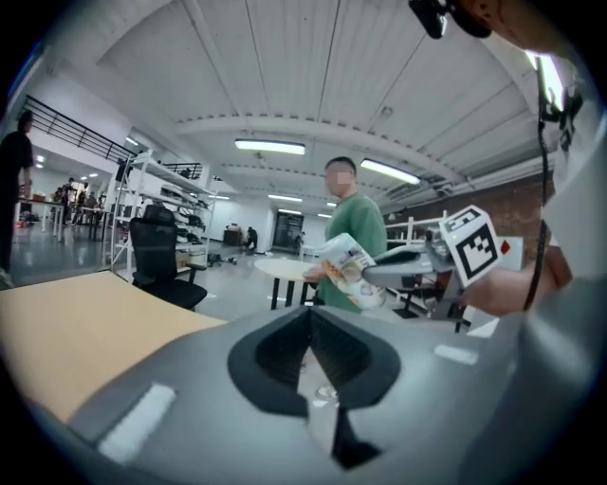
Compute the norm of the vector from the point at (238,183) to the point at (195,127). Use cm. Number only. Answer: 289
How far is the point at (195,127) from me, looking through this camera? Use cm. Number only. Answer: 169
Would you say the point at (248,289) lies more than 600 centimeters from where the camera is? Answer: nope
